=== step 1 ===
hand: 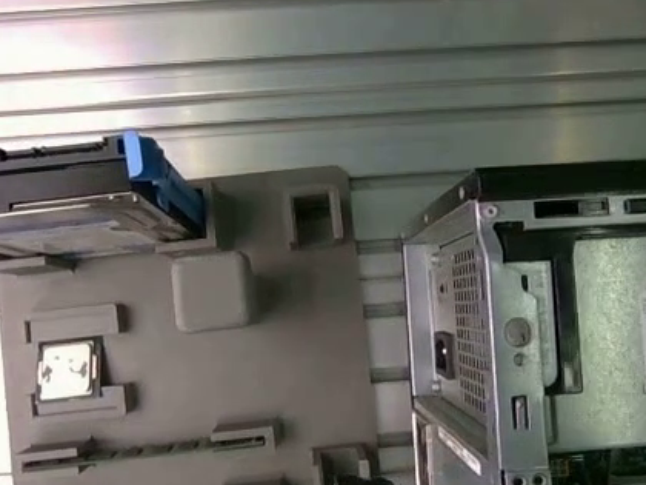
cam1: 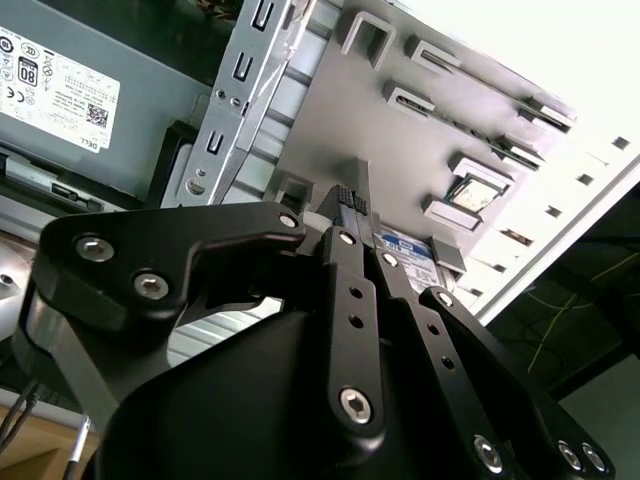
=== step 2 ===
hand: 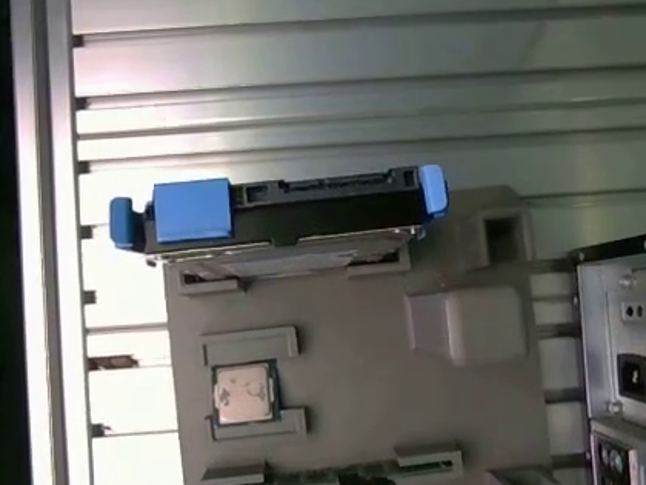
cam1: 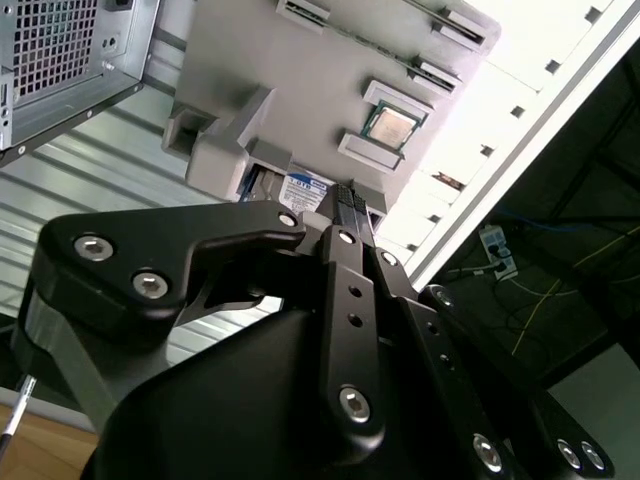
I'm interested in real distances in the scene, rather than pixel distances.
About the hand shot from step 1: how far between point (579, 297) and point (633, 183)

Measured in 3D, the distance from point (579, 297) to point (633, 183) is 4.4 cm.

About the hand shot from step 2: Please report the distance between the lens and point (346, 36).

The scene depth at point (346, 36) is 38.3 cm.

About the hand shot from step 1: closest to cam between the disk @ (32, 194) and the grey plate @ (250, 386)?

In the comparison between the disk @ (32, 194) and the grey plate @ (250, 386), the closer to the camera is the disk.

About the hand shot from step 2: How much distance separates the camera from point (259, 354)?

Point (259, 354) appears at a camera distance of 34.7 cm.

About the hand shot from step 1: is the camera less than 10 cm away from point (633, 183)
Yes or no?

no

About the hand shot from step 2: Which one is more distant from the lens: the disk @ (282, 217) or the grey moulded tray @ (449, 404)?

Of the disk @ (282, 217) and the grey moulded tray @ (449, 404), the one sitting further away is the grey moulded tray.

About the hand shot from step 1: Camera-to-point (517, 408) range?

The range from the camera to point (517, 408) is 19.9 cm.

